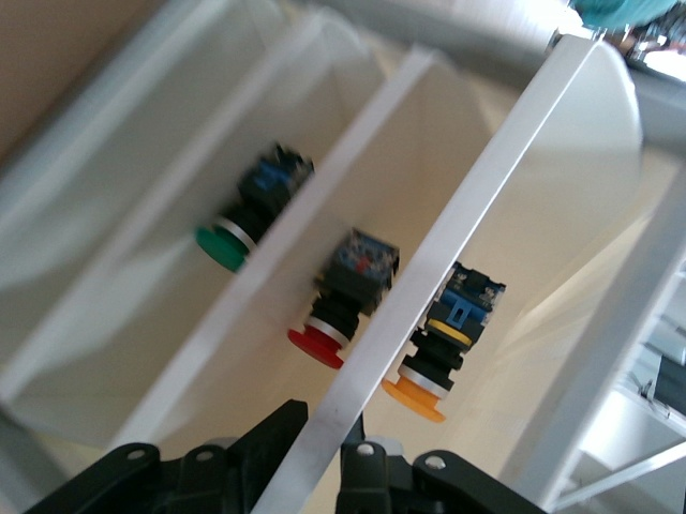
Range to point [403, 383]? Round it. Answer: 8 inches
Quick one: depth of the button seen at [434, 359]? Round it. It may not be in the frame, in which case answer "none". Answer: 8 inches
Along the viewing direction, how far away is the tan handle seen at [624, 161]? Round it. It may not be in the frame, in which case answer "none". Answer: none
